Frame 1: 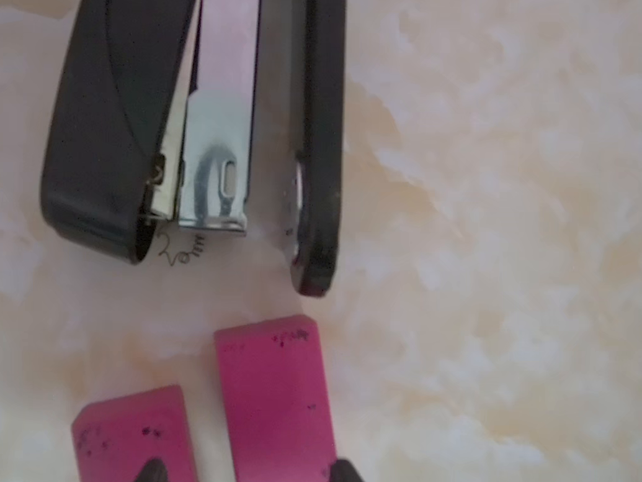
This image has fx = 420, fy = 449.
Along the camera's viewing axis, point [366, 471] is 14 centimetres out.
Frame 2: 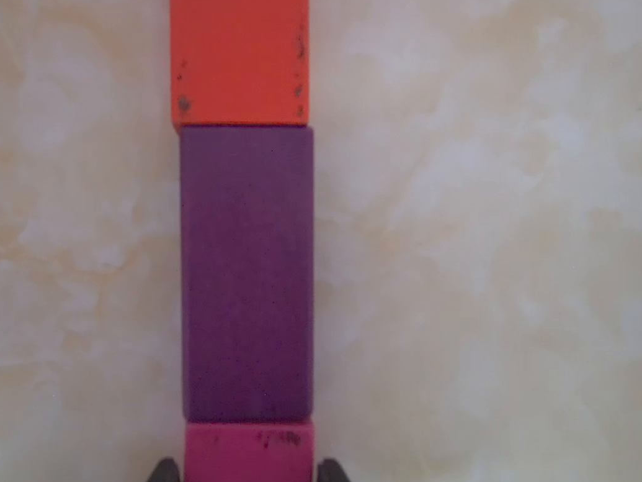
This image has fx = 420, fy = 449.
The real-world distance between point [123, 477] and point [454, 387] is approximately 9 centimetres.
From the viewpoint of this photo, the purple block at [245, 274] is 9 centimetres away.
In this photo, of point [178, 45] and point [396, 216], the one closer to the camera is point [178, 45].
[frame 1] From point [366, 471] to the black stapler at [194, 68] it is 12 centimetres.
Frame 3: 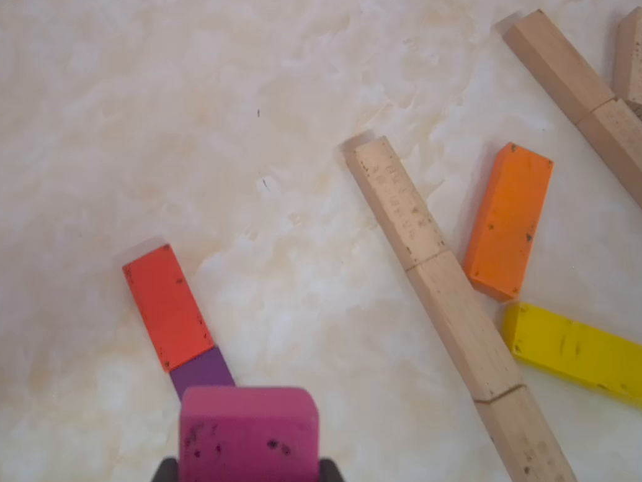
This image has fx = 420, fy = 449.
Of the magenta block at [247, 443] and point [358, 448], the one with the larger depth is point [358, 448].
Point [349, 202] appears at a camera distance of 27 centimetres.
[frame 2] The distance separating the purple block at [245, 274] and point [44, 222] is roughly 5 centimetres.
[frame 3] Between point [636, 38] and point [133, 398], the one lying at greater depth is point [636, 38].
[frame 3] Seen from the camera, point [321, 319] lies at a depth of 25 centimetres.
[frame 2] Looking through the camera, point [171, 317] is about 10 centimetres away.
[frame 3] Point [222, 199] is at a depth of 25 centimetres.
